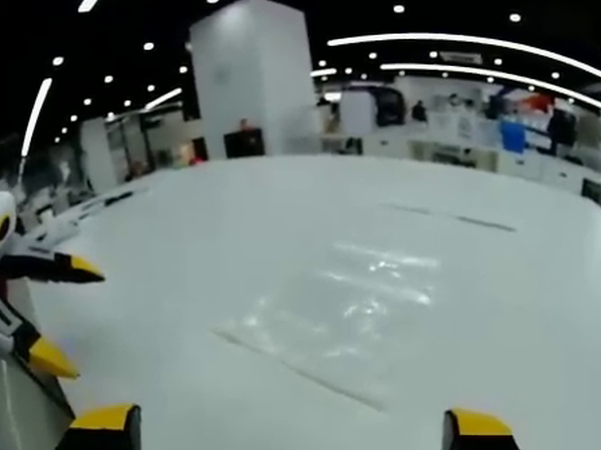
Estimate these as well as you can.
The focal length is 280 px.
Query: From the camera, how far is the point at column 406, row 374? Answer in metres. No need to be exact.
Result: roughly 0.18 m
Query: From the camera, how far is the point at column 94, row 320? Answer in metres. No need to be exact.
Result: roughly 0.26 m
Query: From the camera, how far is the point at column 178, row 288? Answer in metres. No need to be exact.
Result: roughly 0.31 m
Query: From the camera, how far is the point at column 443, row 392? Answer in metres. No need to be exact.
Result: roughly 0.16 m
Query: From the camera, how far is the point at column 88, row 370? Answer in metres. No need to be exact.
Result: roughly 0.19 m
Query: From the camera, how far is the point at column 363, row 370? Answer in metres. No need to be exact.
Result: roughly 0.19 m
